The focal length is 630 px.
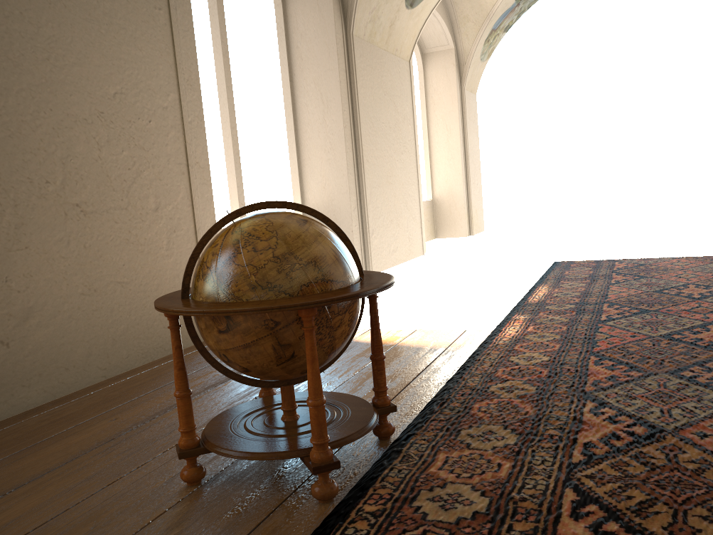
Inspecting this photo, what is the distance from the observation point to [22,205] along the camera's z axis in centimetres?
492

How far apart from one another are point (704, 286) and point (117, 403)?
21.5 ft

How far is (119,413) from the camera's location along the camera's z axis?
4607 millimetres

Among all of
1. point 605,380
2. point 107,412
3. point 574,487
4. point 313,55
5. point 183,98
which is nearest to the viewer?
point 574,487

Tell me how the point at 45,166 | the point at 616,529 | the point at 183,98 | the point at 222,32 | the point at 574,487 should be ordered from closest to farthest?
1. the point at 616,529
2. the point at 574,487
3. the point at 45,166
4. the point at 183,98
5. the point at 222,32

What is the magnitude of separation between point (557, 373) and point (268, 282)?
257cm

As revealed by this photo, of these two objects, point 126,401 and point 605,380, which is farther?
point 126,401

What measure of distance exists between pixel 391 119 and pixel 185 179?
6.63 meters

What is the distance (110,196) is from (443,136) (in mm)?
13449

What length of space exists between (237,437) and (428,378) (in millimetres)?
1949

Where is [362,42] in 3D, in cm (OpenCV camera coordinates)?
(11, -401, 1132)

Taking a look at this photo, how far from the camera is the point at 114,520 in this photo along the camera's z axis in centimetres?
299

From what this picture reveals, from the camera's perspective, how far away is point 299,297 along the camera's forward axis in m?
2.93

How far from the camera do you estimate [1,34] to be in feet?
15.8

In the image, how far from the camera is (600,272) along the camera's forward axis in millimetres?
9231

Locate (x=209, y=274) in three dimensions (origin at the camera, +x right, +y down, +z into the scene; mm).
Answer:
(-722, 37, 3091)

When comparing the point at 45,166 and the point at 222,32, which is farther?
the point at 222,32

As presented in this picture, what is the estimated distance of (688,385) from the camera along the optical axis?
4.08 metres

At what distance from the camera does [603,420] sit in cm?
363

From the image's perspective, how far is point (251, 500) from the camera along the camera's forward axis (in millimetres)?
3066

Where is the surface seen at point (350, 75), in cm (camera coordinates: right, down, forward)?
(-10, -330, 1093)

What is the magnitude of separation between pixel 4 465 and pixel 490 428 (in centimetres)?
293
